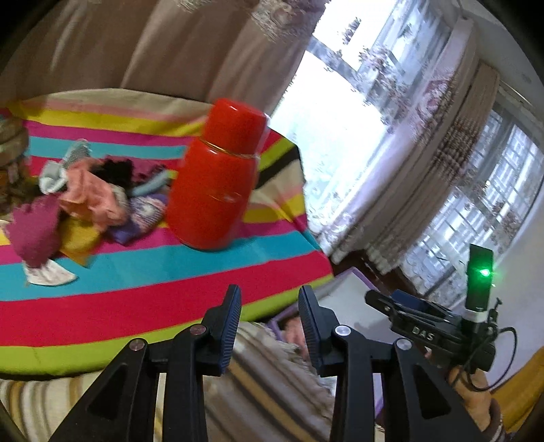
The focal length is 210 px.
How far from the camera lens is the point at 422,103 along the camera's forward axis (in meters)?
0.79

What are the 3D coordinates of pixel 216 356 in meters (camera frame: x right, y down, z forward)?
(-0.020, 0.046, 0.068)

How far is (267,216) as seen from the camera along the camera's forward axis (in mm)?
502

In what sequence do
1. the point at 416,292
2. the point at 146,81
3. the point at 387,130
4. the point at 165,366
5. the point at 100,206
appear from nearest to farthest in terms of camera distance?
the point at 165,366, the point at 100,206, the point at 146,81, the point at 387,130, the point at 416,292

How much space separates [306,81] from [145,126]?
629 millimetres

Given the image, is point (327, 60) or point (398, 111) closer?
point (327, 60)

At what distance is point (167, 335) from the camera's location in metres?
0.21

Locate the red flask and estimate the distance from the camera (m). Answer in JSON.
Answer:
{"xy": [217, 176], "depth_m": 0.262}

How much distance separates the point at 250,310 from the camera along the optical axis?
29.4 centimetres

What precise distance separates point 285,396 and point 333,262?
1427mm

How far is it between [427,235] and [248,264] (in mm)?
1956

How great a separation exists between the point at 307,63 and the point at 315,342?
2.988ft

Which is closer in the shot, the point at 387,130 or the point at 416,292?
the point at 387,130

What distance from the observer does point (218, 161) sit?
0.25 metres

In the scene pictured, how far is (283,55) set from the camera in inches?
18.78

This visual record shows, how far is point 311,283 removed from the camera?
396mm

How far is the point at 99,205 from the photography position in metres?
0.22

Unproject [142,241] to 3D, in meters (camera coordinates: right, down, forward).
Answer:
(-0.203, 0.013, 0.290)
